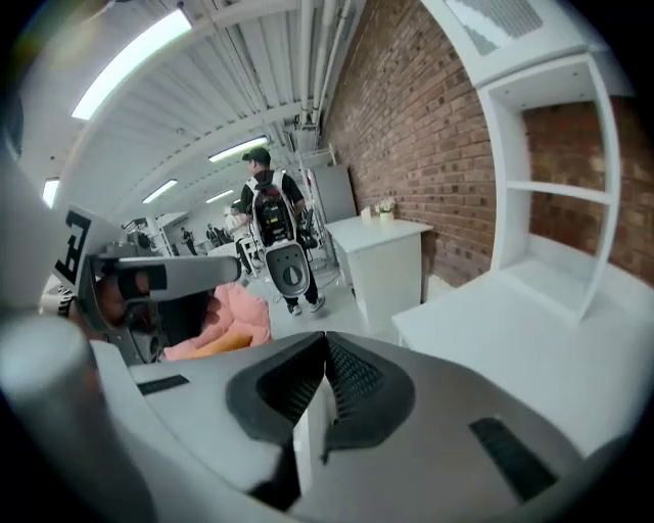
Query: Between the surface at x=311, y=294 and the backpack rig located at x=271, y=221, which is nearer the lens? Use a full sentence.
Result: Depth-wise, of the backpack rig located at x=271, y=221 and the surface at x=311, y=294, the nearer is the backpack rig located at x=271, y=221.
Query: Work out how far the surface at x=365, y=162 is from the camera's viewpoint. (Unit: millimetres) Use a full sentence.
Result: The surface at x=365, y=162 sits 1605 millimetres from the camera.
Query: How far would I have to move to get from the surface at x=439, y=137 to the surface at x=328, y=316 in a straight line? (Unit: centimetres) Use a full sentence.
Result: Taking depth into account, the surface at x=439, y=137 and the surface at x=328, y=316 are 162.5 centimetres apart.
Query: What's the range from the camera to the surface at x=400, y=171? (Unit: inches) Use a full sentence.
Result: The surface at x=400, y=171 appears at a camera distance of 42.1 inches.
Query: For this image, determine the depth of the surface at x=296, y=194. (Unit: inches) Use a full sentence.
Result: The z-distance from the camera to the surface at x=296, y=194 is 46.8 inches.
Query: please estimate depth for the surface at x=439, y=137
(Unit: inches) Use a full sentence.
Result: The surface at x=439, y=137 sits 23.3 inches from the camera.
